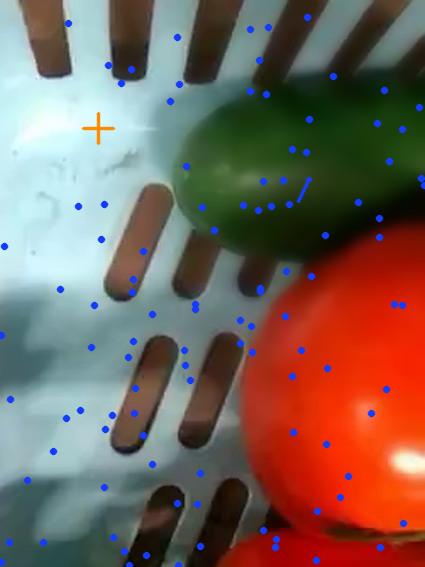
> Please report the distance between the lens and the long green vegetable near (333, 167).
14 centimeters
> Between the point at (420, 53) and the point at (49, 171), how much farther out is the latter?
3 centimeters
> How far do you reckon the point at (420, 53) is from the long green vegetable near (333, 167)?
4 centimeters
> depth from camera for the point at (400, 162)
14 centimeters
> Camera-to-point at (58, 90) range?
16 centimeters
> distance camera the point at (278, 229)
15 centimeters
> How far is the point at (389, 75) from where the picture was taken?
16 centimeters
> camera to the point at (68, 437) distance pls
18 centimeters
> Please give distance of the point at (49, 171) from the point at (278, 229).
6 centimeters
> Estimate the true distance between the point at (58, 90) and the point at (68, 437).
9 centimeters
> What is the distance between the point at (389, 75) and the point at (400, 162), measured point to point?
3 centimeters
